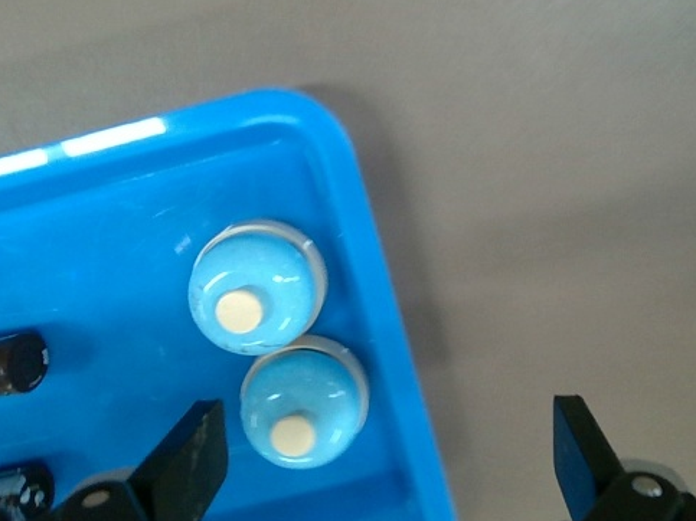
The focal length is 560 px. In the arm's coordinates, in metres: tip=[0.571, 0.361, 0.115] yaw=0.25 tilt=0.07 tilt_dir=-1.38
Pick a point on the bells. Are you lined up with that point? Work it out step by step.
Bells: at (255, 288)
Spot straight below the gripper: (402, 278)
Offset right in the image ≈ -0.063 m
Offset up in the image ≈ 0.010 m
Image right, in the arm's axes = (cos(yaw), sin(yaw)) = (cos(0.25), sin(0.25)) = (0.969, 0.247)
Image up, in the arm's axes = (-sin(yaw), cos(yaw)) = (-0.247, 0.969)
Move = offset right × image right + offset up × image up = -0.063 × (0.969, 0.247) + 0.010 × (-0.247, 0.969) = (-0.064, -0.006) m
Target = tip + move = (0.571, 0.361) + (-0.064, -0.006) = (0.507, 0.355) m
Length of the move = √((-0.064)² + (-0.006)²) = 0.064 m
Lined up (within 0.02 m)? 0.064 ≥ 0.02, so no
